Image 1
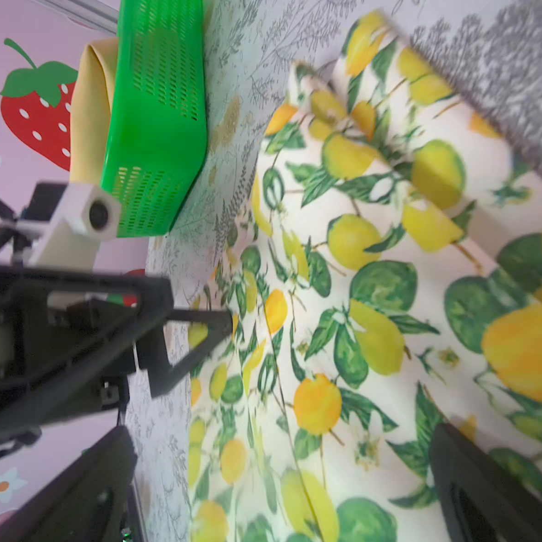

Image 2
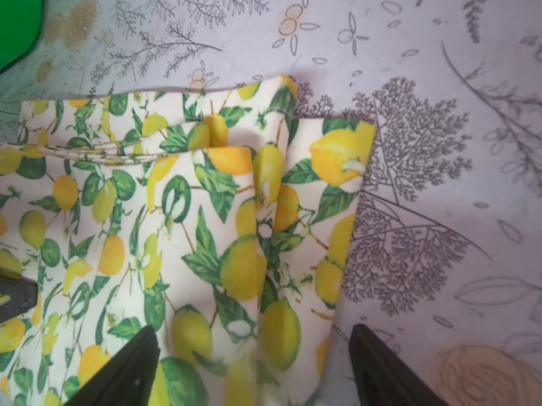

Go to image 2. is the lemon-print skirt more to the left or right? left
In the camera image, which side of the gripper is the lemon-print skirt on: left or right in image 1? right
